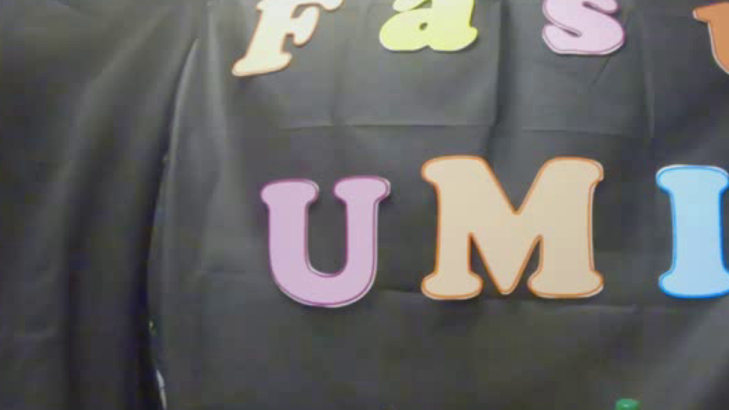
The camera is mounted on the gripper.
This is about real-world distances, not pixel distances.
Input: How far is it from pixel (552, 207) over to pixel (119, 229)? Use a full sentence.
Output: In the real scene, pixel (552, 207) and pixel (119, 229) are separated by 37.3 inches, point to point.
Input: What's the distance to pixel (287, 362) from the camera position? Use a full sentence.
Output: From where the picture was taken, pixel (287, 362) is about 36.6 inches away.
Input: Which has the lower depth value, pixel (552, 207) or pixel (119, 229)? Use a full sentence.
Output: The nearer to the camera, of pixel (552, 207) and pixel (119, 229), is pixel (552, 207).
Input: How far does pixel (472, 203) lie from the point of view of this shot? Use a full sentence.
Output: The range from the camera to pixel (472, 203) is 34.1 inches.
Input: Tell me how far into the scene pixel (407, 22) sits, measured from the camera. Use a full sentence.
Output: The z-distance from the camera to pixel (407, 22) is 40.0 inches.
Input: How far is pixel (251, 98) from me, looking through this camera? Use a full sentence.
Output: From the viewpoint of this photo, pixel (251, 98) is 42.8 inches away.
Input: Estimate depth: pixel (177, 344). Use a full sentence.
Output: Seen from the camera, pixel (177, 344) lies at a depth of 38.8 inches.
